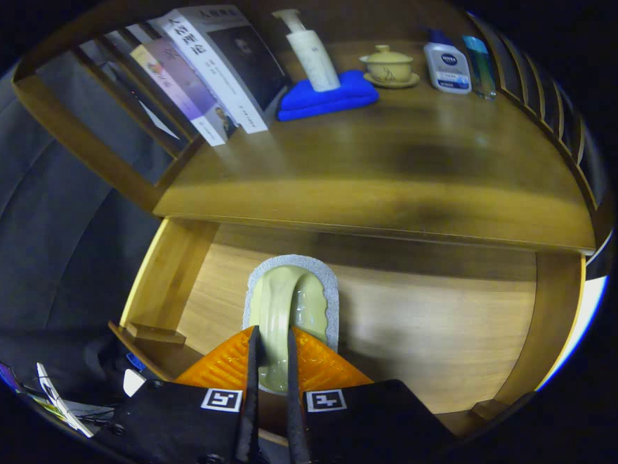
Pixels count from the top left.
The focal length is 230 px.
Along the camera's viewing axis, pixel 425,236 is 14.8 centimeters out.
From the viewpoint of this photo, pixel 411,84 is 24.1 centimeters away.
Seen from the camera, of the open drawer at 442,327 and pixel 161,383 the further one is the open drawer at 442,327.
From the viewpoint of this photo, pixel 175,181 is 28.7 centimeters away.
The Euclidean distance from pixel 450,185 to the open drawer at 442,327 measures 16.9 centimeters.
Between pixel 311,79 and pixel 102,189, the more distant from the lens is pixel 102,189.
